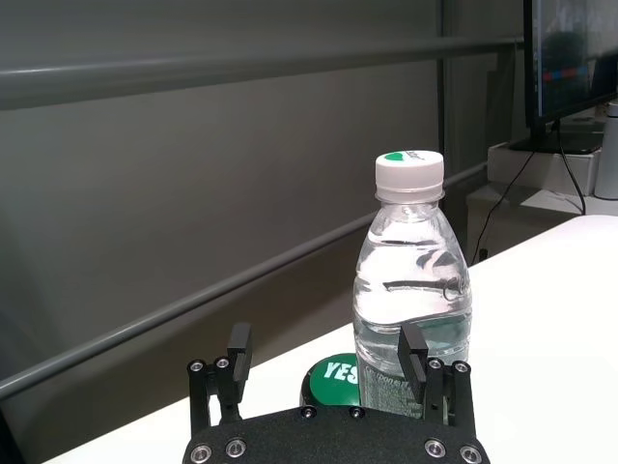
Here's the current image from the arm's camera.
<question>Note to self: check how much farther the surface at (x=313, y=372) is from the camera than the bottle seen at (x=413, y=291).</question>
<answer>about 14.1 centimetres</answer>
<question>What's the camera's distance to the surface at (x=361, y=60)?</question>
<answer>about 69.5 centimetres</answer>
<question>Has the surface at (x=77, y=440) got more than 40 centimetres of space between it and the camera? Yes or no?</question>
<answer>yes</answer>
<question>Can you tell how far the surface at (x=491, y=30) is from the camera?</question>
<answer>about 132.8 centimetres</answer>
